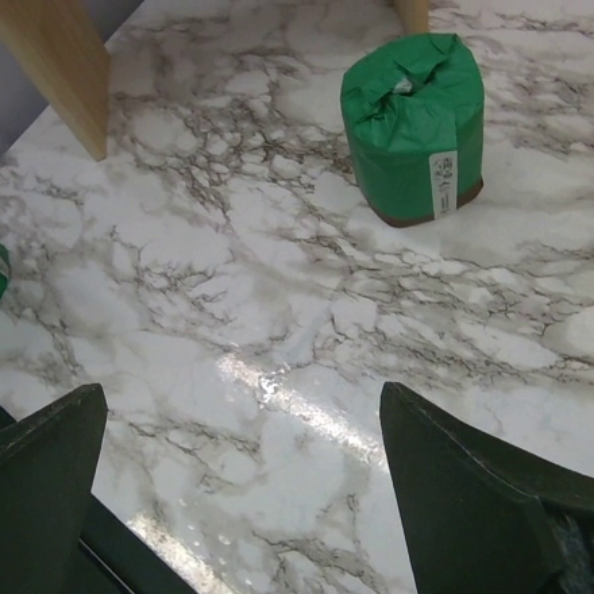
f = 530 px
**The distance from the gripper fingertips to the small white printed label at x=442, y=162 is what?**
Roughly 31.3 centimeters

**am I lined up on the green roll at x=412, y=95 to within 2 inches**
Nope

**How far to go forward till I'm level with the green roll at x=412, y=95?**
Roughly 29.8 centimeters

